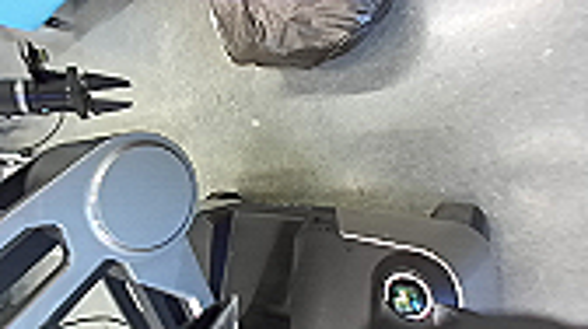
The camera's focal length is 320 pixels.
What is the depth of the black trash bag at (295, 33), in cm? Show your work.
Physical size ≈ 28.0 cm
Edges: (222, 33), (365, 33)
Size in the image = 365 - 222 = 143 px
Distance from the camera = focal length * physical size / size in the image = 320 * 28.0 / 143 = 62.7 cm
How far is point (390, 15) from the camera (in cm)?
64.4
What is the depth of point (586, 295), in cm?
48.1
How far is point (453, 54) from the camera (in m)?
0.580
